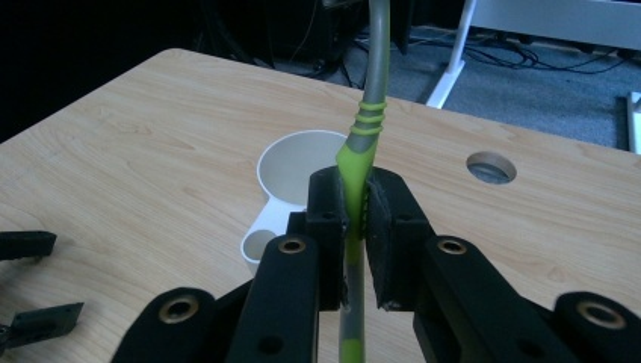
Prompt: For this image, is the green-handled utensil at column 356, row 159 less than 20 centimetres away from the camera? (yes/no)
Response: Yes

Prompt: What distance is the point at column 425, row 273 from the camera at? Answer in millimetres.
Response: ~71 millimetres

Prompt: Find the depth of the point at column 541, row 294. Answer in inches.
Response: ~10.0 inches

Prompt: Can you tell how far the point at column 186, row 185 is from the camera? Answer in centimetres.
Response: ~35.0 centimetres

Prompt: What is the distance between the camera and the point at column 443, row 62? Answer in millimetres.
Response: ~1796 millimetres

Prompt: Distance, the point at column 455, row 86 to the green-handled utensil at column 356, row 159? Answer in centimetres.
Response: ~168.0 centimetres

